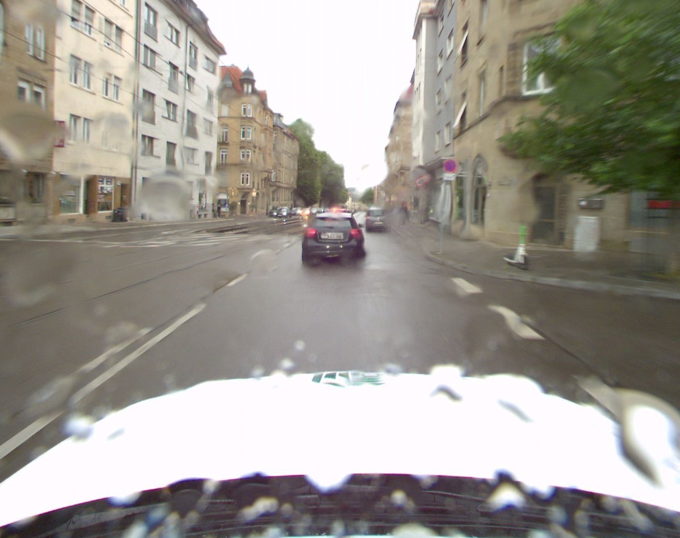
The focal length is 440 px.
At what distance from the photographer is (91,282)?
8.86m

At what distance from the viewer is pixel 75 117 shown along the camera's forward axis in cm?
2617

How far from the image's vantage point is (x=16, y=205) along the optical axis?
22.7 meters

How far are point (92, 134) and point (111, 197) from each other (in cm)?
487

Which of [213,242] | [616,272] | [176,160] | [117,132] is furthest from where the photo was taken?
[176,160]

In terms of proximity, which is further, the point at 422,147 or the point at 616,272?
the point at 422,147

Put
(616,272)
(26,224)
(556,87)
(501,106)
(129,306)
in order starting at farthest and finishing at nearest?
(26,224)
(501,106)
(616,272)
(556,87)
(129,306)

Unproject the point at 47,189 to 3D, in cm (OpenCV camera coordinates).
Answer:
(-1672, -456, 2468)

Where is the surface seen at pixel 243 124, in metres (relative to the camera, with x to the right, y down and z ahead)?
(-14.79, -21.67, 63.95)

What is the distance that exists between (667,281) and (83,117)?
3064 centimetres

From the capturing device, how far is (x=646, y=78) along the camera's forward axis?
287 inches

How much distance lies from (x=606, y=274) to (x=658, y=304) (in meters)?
2.29

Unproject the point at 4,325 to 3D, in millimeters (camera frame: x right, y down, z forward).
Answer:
(-4351, 685, 5848)

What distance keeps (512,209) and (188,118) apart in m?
36.8

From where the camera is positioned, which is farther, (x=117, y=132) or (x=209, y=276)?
(x=117, y=132)

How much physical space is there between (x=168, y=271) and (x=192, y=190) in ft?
121

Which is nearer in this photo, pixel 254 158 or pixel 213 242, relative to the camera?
pixel 213 242

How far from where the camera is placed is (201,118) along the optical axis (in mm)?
45055

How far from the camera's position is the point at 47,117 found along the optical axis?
2385 cm

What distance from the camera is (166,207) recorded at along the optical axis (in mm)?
39072

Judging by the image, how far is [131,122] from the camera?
32.3 meters

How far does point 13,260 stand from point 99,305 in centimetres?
714

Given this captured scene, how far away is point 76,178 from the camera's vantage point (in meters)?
27.1
